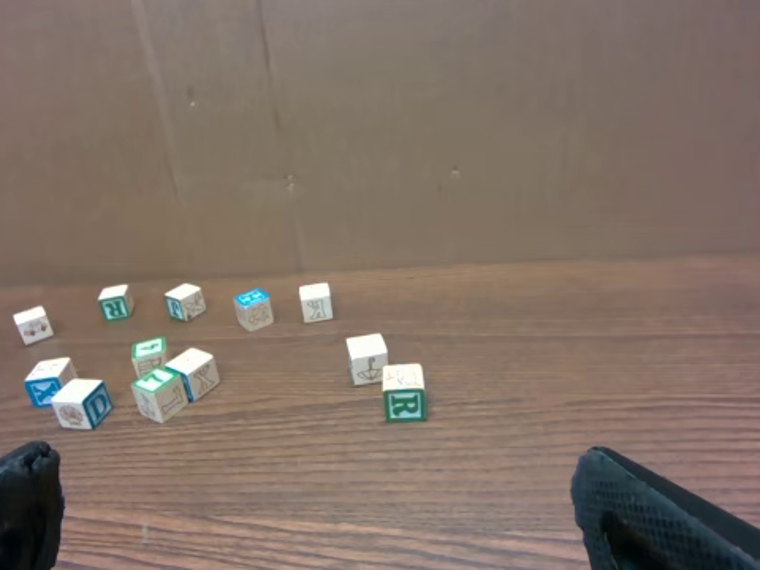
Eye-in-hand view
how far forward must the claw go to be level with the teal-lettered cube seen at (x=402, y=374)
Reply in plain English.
Approximately 9.9 inches.
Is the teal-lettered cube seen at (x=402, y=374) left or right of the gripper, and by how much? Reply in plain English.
Close to 2.1 inches to the right.
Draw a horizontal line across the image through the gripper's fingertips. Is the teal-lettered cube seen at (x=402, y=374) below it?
No.
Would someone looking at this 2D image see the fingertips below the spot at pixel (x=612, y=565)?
No.
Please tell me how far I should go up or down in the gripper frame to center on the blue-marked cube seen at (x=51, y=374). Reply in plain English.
It's 7.5 inches down in the gripper's frame.
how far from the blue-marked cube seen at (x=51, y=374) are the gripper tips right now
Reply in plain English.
17.3 inches.
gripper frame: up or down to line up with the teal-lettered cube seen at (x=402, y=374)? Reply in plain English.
It's down.
